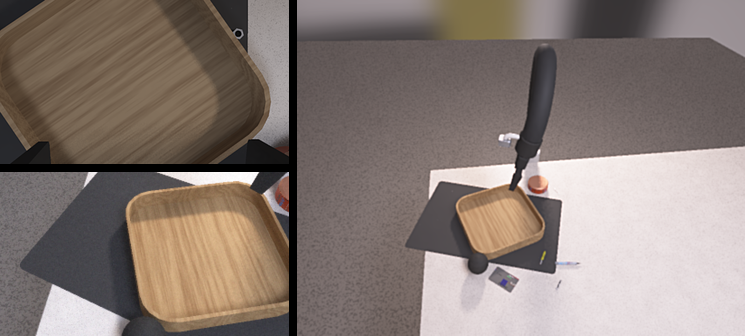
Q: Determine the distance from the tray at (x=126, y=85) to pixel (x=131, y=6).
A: I'd say 10.4cm.
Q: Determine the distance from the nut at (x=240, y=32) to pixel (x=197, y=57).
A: I'd say 6.5cm.
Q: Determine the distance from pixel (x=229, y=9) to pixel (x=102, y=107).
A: I'd say 21.1cm.
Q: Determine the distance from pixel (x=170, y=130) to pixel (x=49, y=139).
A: I'd say 15.5cm.
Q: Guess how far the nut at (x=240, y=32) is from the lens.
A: It's about 36.1cm away.
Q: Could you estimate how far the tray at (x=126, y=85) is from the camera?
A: Maybe 35.1cm.
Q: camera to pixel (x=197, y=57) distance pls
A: I'd say 35.8cm.
